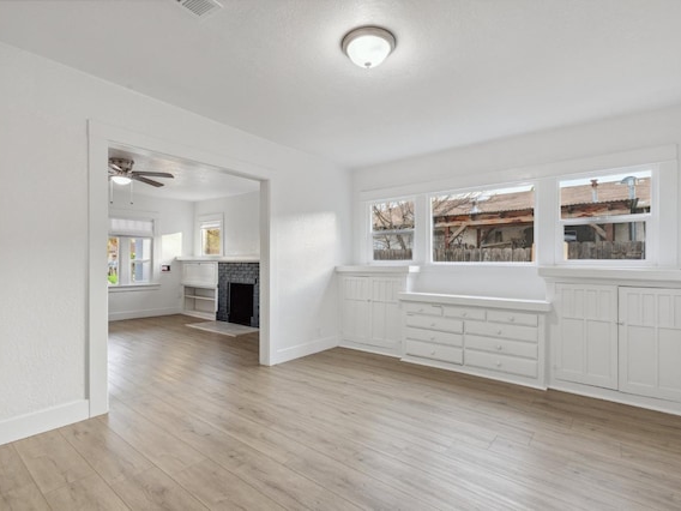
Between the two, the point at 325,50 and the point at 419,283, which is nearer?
the point at 325,50

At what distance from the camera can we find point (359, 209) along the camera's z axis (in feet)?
19.1

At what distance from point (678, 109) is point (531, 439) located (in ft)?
11.0

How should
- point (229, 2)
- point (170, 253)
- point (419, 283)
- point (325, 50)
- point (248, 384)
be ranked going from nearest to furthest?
point (229, 2), point (325, 50), point (248, 384), point (419, 283), point (170, 253)

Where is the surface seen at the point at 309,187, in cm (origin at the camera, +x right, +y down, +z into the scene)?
(-43, -95, 511)

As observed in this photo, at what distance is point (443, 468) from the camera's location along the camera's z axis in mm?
2279

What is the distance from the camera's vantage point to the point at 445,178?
4923 millimetres

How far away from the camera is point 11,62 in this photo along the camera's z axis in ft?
8.30

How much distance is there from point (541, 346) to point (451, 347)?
0.95 metres

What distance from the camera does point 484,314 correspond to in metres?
4.13

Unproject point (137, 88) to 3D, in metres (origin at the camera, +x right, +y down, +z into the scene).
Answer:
(-1.75, -1.44, 3.10)

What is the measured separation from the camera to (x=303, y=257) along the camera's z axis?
5.00 metres

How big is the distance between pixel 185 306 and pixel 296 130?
20.5 ft

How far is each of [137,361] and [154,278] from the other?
13.7 feet

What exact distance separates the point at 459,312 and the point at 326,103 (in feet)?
9.03

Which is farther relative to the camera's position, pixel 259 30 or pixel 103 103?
pixel 103 103

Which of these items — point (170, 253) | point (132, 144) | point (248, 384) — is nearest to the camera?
point (132, 144)

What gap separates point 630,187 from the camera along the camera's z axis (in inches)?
149

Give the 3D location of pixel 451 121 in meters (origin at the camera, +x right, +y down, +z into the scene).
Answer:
(1.17, -1.42, 3.88)

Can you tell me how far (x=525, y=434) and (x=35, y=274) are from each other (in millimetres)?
3827

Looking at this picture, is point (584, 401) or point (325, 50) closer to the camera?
point (325, 50)

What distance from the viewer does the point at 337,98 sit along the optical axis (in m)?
3.33

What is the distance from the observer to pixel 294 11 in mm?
2156
